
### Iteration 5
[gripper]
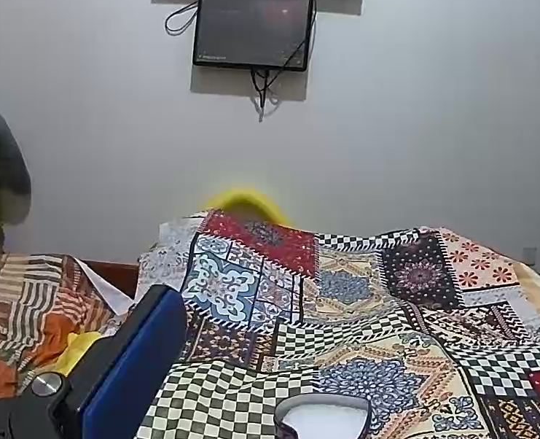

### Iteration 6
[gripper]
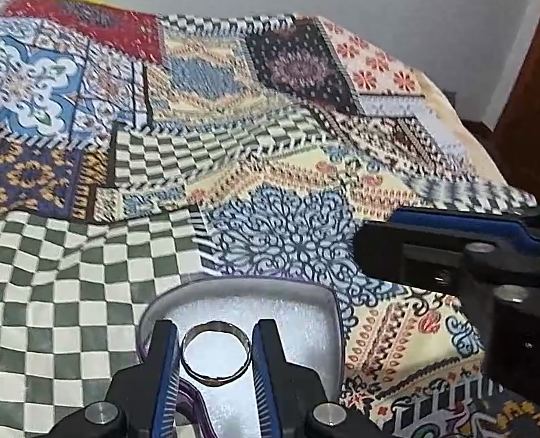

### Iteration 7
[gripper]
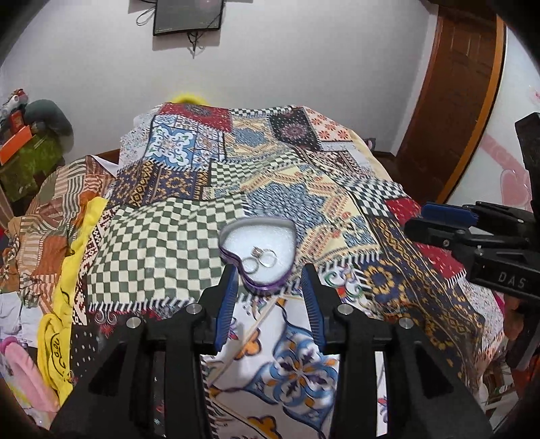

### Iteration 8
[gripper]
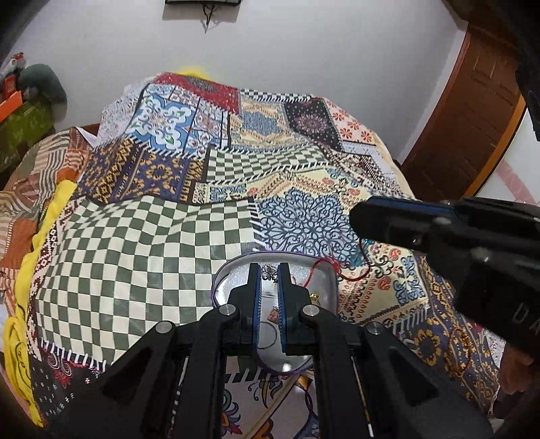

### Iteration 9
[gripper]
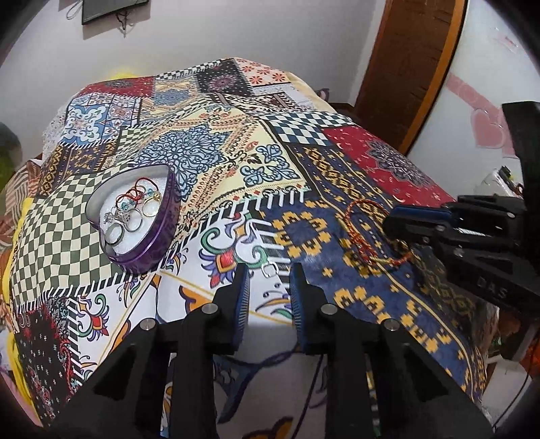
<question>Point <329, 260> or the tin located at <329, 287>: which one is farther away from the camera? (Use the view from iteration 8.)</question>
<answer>point <329, 260></answer>
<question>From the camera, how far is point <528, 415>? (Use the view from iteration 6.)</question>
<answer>approx. 177 mm</answer>
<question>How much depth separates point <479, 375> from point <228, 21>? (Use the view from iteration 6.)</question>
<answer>approx. 489 mm</answer>
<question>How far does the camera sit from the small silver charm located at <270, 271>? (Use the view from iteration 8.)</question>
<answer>approx. 158 mm</answer>
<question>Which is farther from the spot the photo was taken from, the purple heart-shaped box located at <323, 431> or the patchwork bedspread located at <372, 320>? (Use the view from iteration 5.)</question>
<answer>the patchwork bedspread</answer>
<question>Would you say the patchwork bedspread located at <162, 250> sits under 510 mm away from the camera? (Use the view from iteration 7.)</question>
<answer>yes</answer>
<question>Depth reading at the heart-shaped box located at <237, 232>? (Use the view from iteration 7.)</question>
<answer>approx. 264 mm</answer>
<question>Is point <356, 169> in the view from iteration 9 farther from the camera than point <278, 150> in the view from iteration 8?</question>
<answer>no</answer>
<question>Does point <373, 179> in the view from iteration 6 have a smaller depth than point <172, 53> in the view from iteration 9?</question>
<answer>yes</answer>
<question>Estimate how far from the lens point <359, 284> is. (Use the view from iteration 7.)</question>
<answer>approx. 212 mm</answer>
